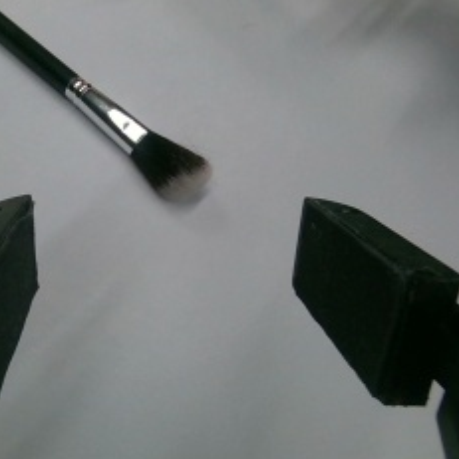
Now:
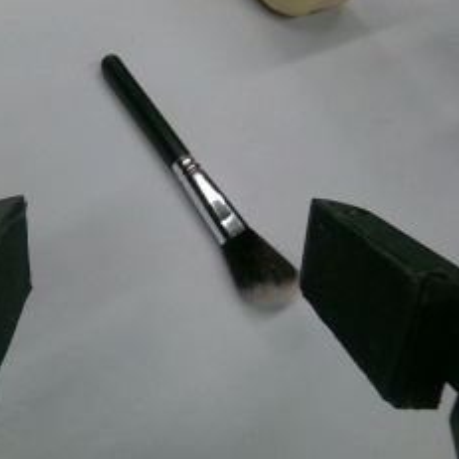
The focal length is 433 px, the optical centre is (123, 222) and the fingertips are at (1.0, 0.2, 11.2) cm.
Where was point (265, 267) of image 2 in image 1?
[173, 159]
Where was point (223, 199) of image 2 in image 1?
[119, 110]
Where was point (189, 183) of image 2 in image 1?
[86, 105]
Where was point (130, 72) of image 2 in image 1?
out of view
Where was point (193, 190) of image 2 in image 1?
[93, 112]
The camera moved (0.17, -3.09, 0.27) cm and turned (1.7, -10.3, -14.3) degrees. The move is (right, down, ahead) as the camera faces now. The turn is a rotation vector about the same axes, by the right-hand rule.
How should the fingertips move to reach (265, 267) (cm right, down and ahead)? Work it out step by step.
Match in image 1: (173, 159)
Lens distortion: small
Corrected for the turn = (173, 159) rotated by (-1.7, 10.3, 14.3) degrees = (267, 194)
Parallax in y = 194 - 267 = -73 px
Pixels from centre = 194 - 222 = -28 px
Depth = (focal length * move down - pixels from centre * move ahead) / parallax = (433 * (-3.09) - (-28) * 0.27) / (-73) = (-1337.97 - (-7.56)) / (-73) = -1330.41 / (-73) = 18.2 cm
Right of the camera = (x - centre x) * depth / focal length = (265 - 123) * 18.2 / 433 = 6.0 cm
Down from the camera = (y - centre y) * depth / focal length = (267 - 222) * 18.2 / 433 = 1.9 cm
From the fingertips = (right, down, depth) - fingertips = (6.0, 1.9, 18.2) - (1.0, 0.2, 11.2) = (5.0, 1.7, 7.0) cm
Between the fingers? no
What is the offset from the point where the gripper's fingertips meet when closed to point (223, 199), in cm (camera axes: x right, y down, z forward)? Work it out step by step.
Match in image 1: (119, 110)
Lens distortion: small
Corrected for the turn = (119, 110) rotated by (-1.7, 10.3, 14.3) degrees = (223, 134)
Parallax in y = 134 - 199 = -65 px
Pixels from centre = 134 - 222 = -88 px
Depth = (focal length * move down - pixels from centre * move ahead) / parallax = (433 * (-3.09) - (-88) * 0.27) / (-65) = (-1337.97 - (-23.76)) / (-65) = -1314.21 / (-65) = 20.2 cm
Right of the camera = (x - centre x) * depth / focal length = (223 - 123) * 20.2 / 433 = 4.7 cm
Down from the camera = (y - centre y) * depth / focal length = (199 - 222) * 20.2 / 433 = -1.1 cm
From the fingertips = (right, down, depth) - fingertips = (4.7, -1.1, 20.2) - (1.0, 0.2, 11.2) = (3.7, -1.3, 9.0) cm
Between the fingers? no
